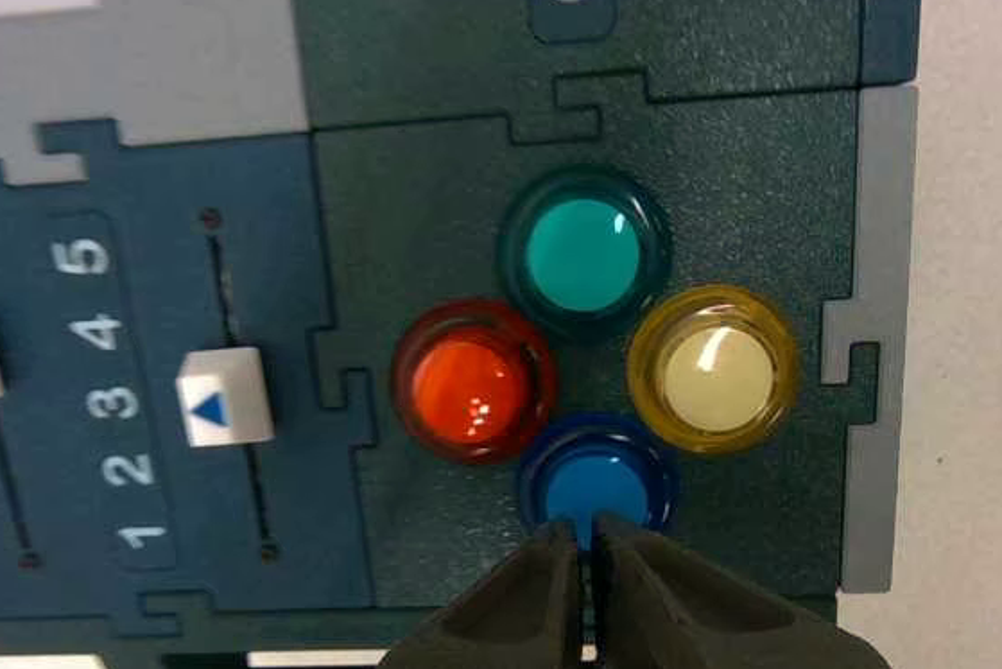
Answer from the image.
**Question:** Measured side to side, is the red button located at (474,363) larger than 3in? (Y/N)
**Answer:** N

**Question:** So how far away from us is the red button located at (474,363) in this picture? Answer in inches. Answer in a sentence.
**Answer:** The camera is 5.6in from the red button located at (474,363).

